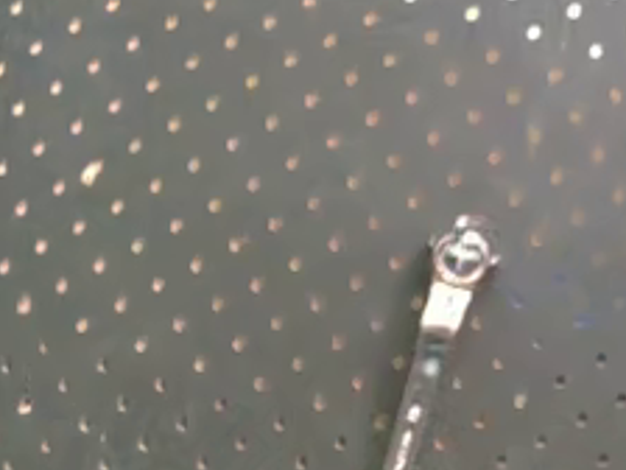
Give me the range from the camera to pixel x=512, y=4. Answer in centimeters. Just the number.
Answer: 35.0
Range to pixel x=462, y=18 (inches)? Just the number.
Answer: 14.0
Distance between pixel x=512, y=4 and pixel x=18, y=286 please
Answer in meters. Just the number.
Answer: 0.234
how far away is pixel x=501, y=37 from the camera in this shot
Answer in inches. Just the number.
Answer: 13.8
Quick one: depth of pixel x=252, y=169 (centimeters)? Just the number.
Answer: 38.2
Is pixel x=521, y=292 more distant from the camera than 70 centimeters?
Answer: No.
